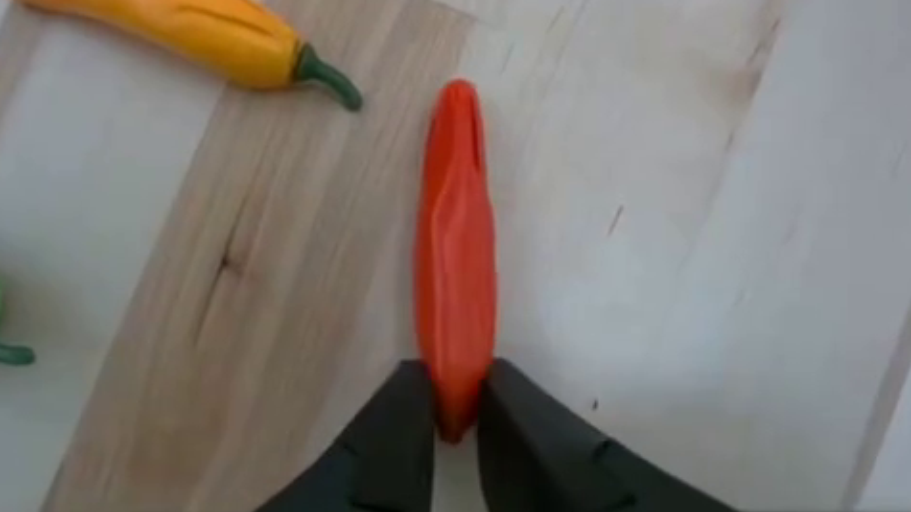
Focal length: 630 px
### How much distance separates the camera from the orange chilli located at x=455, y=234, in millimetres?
Maybe 95 millimetres.

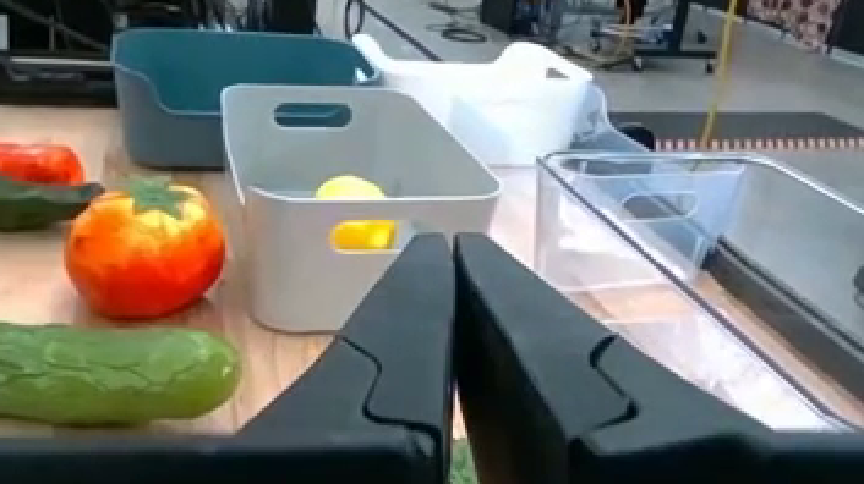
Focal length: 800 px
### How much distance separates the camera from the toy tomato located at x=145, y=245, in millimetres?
Maybe 393 millimetres.

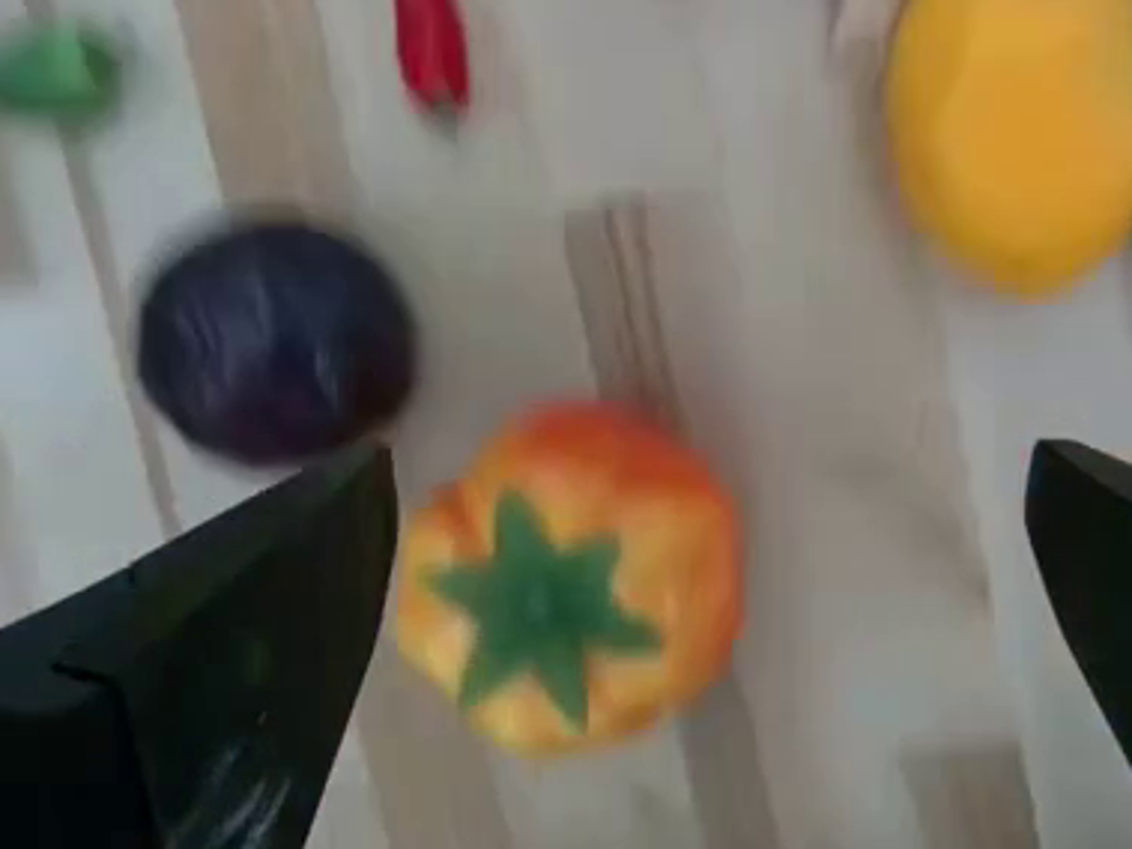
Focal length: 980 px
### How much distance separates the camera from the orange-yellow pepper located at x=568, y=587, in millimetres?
Maybe 194 millimetres.

